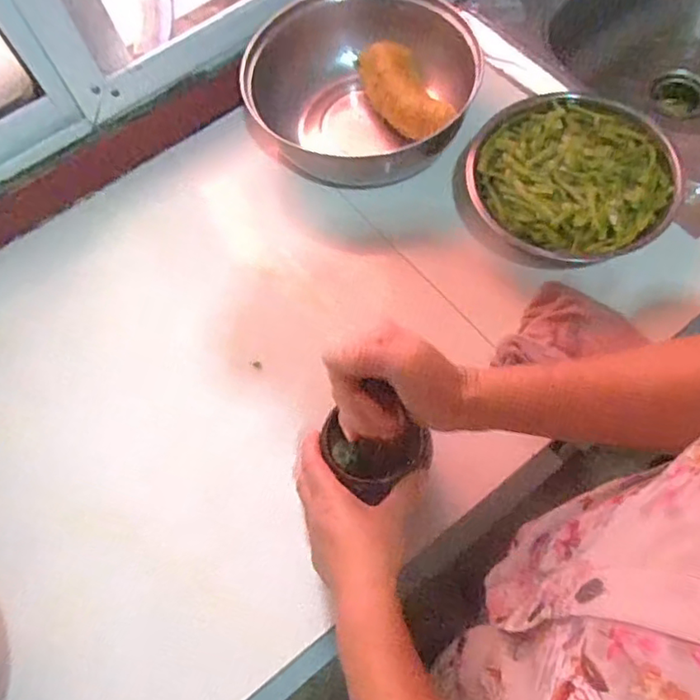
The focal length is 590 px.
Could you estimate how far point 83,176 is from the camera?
75.3cm

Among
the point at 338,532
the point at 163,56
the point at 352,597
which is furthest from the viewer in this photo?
the point at 163,56

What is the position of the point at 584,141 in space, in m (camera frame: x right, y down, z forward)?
(0.262, -0.229, 0.645)

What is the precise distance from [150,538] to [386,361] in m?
0.34

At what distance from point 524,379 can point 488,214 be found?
288 mm

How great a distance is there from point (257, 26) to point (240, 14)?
0.02m

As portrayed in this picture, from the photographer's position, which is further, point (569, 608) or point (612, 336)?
point (612, 336)

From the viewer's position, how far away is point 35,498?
1.963 feet

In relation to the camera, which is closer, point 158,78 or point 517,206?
point 517,206

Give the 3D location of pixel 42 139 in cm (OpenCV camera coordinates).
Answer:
(-34.4, -23.6, 71.0)

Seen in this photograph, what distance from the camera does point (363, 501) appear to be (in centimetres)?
44.7

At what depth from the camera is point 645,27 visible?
900 mm

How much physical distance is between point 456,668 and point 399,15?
73.0 centimetres

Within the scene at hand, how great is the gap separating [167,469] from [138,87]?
1.448 feet

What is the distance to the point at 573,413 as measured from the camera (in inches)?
14.51

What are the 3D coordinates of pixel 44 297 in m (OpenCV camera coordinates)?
(-0.363, -0.060, 0.743)

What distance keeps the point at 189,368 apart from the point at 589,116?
0.52 metres

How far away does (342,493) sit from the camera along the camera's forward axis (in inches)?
17.52

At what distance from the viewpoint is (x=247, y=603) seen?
20.88 inches

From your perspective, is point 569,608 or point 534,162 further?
point 534,162

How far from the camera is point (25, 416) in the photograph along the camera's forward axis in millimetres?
669

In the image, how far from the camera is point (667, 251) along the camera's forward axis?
61.8cm

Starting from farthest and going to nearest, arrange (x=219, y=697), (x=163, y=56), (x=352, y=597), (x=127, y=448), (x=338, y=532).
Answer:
(x=163, y=56) > (x=127, y=448) > (x=219, y=697) > (x=338, y=532) > (x=352, y=597)
